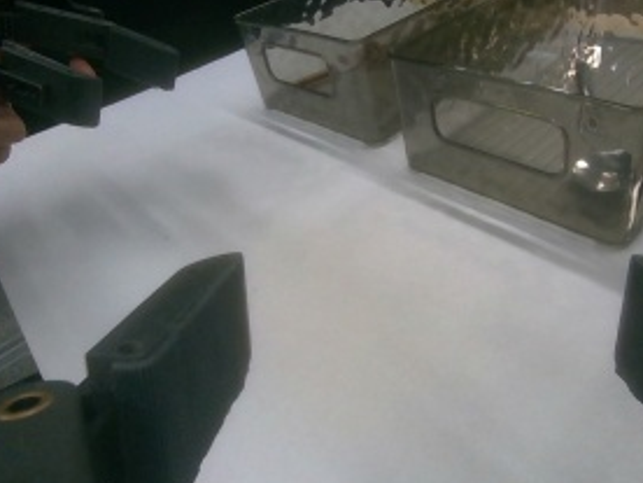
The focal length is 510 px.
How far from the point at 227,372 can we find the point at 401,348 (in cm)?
14.8

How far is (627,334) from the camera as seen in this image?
87 millimetres

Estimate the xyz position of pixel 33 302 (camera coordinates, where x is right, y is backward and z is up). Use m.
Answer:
(-0.166, -0.316, -0.035)

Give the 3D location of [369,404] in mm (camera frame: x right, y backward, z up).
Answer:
(20, -207, -67)

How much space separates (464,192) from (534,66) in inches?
6.43

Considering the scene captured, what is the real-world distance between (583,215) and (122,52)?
0.269m

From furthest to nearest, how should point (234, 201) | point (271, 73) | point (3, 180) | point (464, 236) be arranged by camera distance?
point (3, 180), point (271, 73), point (234, 201), point (464, 236)

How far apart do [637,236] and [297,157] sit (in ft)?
0.765

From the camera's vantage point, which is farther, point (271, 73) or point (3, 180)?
point (3, 180)

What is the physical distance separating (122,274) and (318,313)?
5.24 inches

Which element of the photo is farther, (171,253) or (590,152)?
(171,253)

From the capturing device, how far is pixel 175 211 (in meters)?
0.359

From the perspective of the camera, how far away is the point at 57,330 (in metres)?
0.292

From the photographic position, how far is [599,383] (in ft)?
0.610

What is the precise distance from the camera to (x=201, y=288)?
0.272ft

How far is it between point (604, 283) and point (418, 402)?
105 millimetres

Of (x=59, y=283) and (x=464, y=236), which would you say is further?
(x=59, y=283)

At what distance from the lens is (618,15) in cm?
40.9

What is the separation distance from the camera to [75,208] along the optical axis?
392 millimetres

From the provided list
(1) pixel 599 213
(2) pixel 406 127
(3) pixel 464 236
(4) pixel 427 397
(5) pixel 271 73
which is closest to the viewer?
(4) pixel 427 397

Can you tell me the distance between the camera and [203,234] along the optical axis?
0.330m

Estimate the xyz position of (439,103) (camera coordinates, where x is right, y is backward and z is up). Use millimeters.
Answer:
(66, -279, 77)

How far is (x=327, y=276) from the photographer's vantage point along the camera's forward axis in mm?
272
